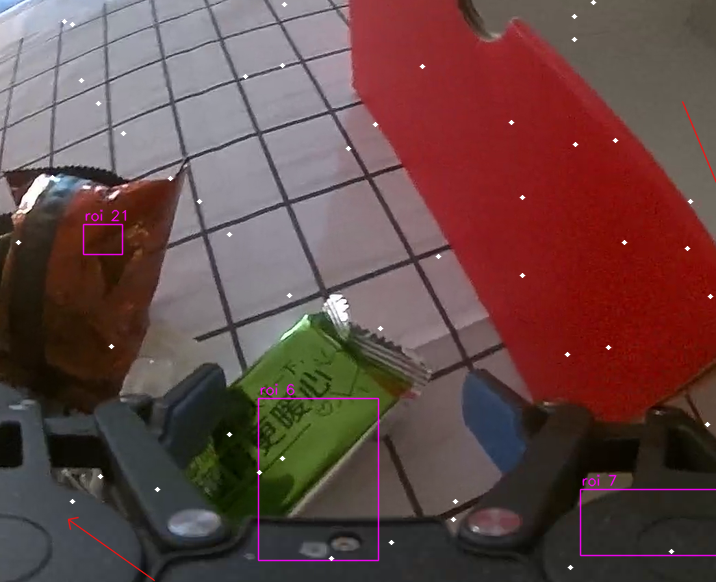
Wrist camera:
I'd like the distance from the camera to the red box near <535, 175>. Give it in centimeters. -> 12.7
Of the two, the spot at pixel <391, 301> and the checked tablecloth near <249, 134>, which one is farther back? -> checked tablecloth near <249, 134>
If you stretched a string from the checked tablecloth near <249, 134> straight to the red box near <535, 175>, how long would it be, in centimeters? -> 16.2
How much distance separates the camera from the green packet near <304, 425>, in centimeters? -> 15.3
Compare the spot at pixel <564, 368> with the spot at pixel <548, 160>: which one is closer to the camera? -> spot at pixel <548, 160>
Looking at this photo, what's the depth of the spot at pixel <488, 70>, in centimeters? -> 12.9
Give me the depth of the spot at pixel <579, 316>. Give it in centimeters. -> 12.9
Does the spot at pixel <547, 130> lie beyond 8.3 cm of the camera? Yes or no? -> yes
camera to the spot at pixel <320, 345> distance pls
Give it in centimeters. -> 16.6
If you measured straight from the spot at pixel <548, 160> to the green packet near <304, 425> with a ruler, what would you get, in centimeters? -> 10.4
